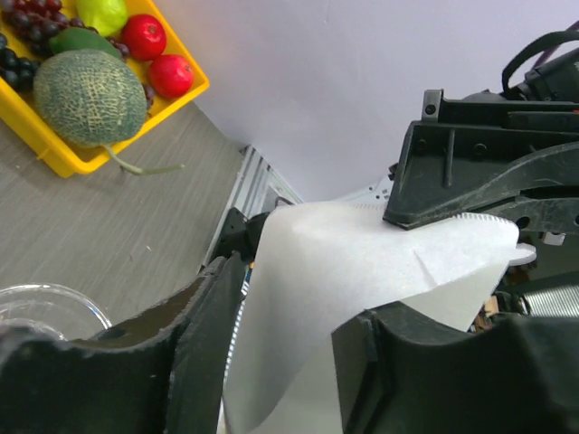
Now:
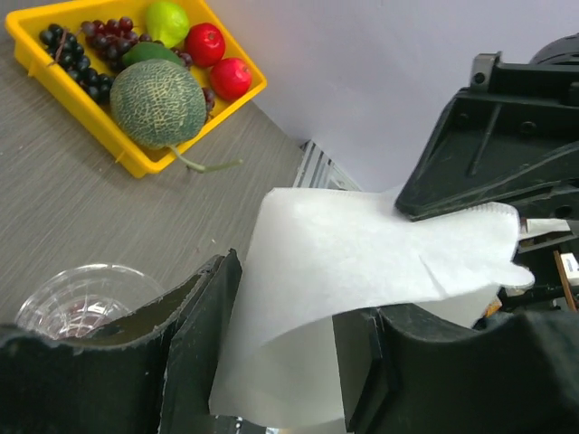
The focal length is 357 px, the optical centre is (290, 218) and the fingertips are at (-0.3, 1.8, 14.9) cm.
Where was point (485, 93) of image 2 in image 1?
[437, 122]
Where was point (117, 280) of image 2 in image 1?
[46, 302]
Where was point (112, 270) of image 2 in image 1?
[42, 291]
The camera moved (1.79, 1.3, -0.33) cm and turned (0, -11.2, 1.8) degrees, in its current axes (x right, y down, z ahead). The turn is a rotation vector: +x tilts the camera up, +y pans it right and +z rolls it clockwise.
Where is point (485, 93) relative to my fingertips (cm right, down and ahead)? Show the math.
In image 1: (437, 122)
Lens distortion: small
Without the rotation = (437, 122) rotated by (0, 11.2, -1.8) degrees = (523, 105)
Disparity in x = 523 - 485 = 38 px
Pixels from centre = 523 - 290 = 233 px
Depth = (focal length * move right - pixels from centre * move ahead) / disparity = (357 * 1.79 - 233 * (-0.33)) / 38 = (639.03 - (-76.89)) / 38 = 715.92 / 38 = 18.8 cm
Right of the camera: about 10.4 cm
Down from the camera: about -6.7 cm
Offset = (right, down, depth) - fingertips = (10.4, -6.7, 18.8) - (-0.3, 1.8, 14.9) = (10.7, -8.5, 3.9) cm
Is that point where the fingertips would close? no
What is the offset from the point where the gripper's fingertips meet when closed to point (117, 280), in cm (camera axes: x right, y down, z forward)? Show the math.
In image 1: (46, 302)
Lens distortion: small
Without the rotation = (46, 302) rotated by (0, 11.2, -1.8) degrees = (140, 299)
Disparity in x = 140 - 117 = 23 px
Pixels from centre = 140 - 290 = -150 px
Depth = (focal length * move right - pixels from centre * move ahead) / disparity = (357 * 1.79 - (-150) * (-0.33)) / 23 = (639.03 - 49.5) / 23 = 589.53 / 23 = 25.6 cm
Right of the camera = (x - centre x) * depth / focal length = (117 - 290) * 25.6 / 357 = -12.4 cm
Down from the camera = (y - centre y) * depth / focal length = (280 - 218) * 25.6 / 357 = 4.4 cm
Offset = (right, down, depth) - fingertips = (-12.4, 4.4, 25.6) - (-0.3, 1.8, 14.9) = (-12.1, 2.6, 10.7) cm
Is that point where the fingertips would close? no
